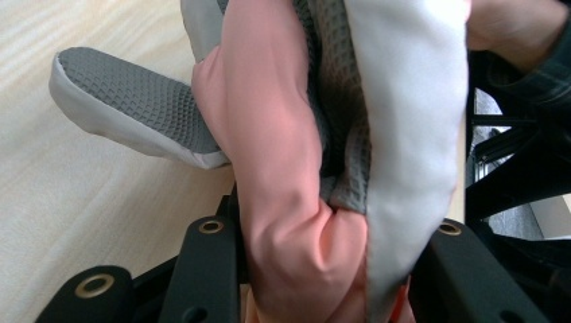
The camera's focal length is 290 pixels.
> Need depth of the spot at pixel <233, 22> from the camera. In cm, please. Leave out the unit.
6.2
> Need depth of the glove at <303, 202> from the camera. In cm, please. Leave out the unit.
6.3
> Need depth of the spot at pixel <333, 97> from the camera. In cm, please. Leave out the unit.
6.8
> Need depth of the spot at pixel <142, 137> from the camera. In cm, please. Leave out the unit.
8.1
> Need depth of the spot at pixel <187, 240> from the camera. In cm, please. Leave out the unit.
6.8
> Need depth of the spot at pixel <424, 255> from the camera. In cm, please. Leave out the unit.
6.8
